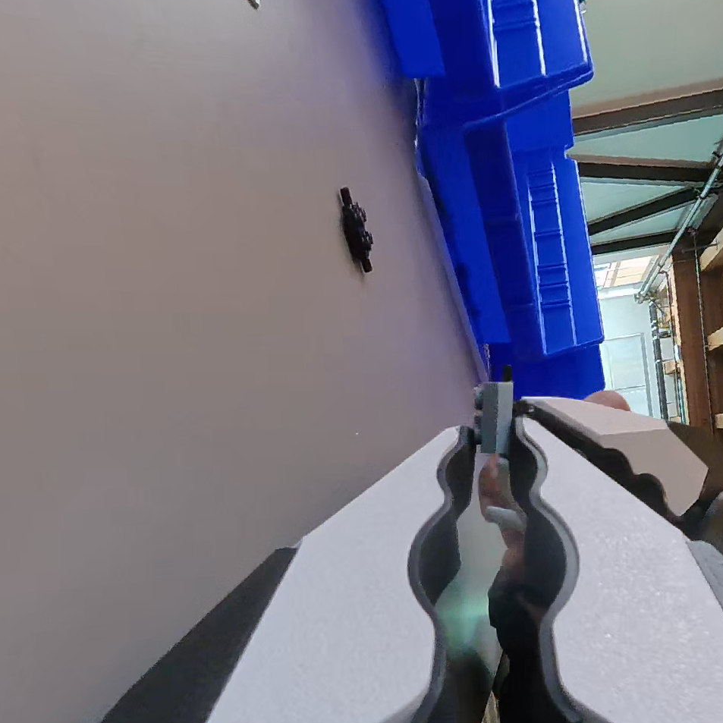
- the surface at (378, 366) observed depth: 24.1 centimetres
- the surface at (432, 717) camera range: 6.3 centimetres
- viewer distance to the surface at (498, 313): 48.6 centimetres
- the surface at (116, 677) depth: 9.0 centimetres
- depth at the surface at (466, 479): 12.3 centimetres
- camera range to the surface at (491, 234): 42.2 centimetres
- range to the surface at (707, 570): 7.6 centimetres
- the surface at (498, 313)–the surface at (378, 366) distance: 26.9 centimetres
